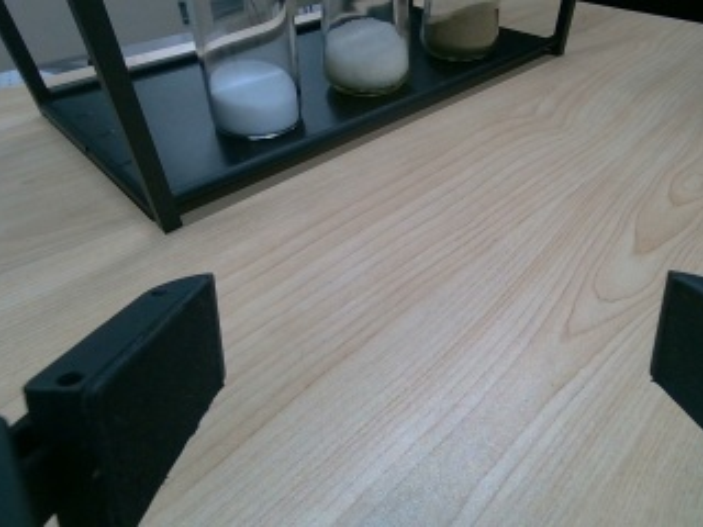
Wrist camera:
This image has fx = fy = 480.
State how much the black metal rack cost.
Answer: The photo can't show what the black metal rack cost, so I can't tell.
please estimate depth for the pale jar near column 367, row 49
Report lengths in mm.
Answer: Depth: 327mm.
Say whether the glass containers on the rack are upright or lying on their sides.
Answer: The glass containers are standing upright.
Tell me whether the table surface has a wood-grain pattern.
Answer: Yes, the table surface has a light wood-grain pattern.
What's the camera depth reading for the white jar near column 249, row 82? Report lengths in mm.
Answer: It's about 275mm away.
